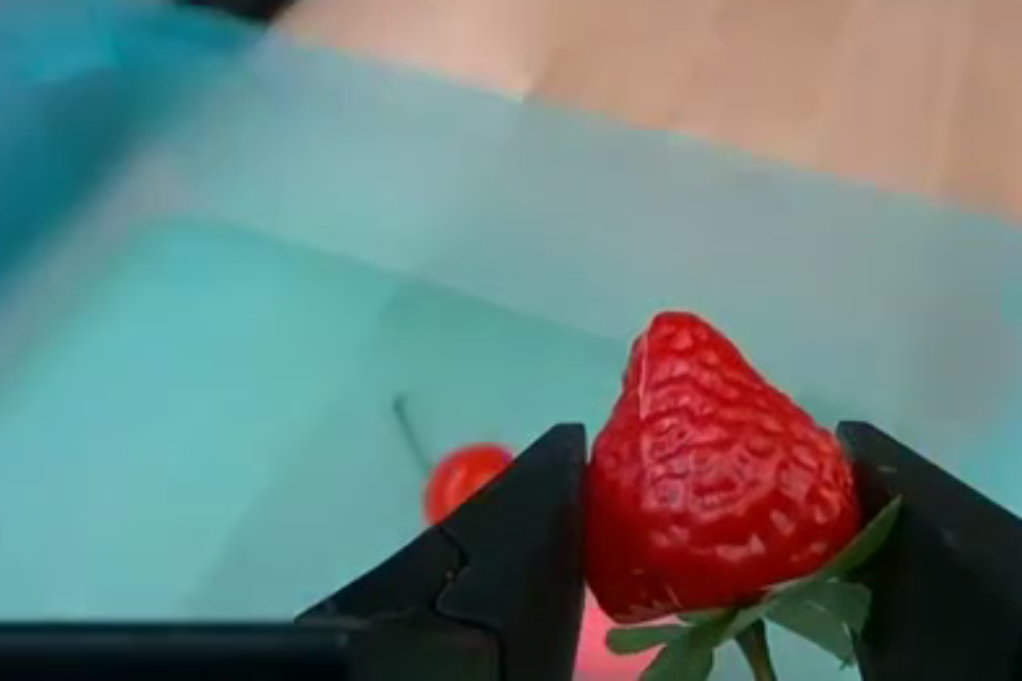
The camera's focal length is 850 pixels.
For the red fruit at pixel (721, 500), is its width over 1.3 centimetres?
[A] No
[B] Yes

B

